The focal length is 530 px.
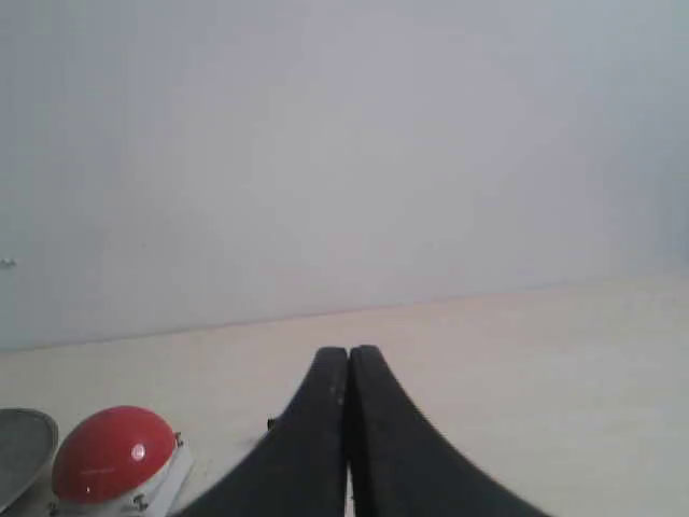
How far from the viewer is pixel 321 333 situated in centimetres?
66.7

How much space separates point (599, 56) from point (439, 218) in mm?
255

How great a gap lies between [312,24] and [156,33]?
0.561ft

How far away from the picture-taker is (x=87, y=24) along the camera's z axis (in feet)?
1.906

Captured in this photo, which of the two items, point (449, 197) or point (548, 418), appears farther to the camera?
point (449, 197)

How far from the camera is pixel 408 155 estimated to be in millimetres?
643

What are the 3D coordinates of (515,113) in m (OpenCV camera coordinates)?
(0.203, -0.147, 0.628)

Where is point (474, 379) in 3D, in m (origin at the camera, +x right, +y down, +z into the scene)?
(0.132, 0.142, 0.535)

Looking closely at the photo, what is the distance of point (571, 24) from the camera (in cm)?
59.5

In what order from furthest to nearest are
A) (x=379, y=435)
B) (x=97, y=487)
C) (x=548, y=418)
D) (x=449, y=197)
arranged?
1. (x=449, y=197)
2. (x=548, y=418)
3. (x=97, y=487)
4. (x=379, y=435)

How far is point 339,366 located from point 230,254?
23.45 inches

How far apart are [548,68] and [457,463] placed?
0.623 m

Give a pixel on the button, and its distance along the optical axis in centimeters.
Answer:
(113, 456), 39.5 centimeters

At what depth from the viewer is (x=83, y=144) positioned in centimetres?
62.8

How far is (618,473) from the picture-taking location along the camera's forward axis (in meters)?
0.400

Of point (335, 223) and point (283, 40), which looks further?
point (335, 223)

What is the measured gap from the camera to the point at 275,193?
2.145ft

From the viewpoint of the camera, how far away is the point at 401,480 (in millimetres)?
68
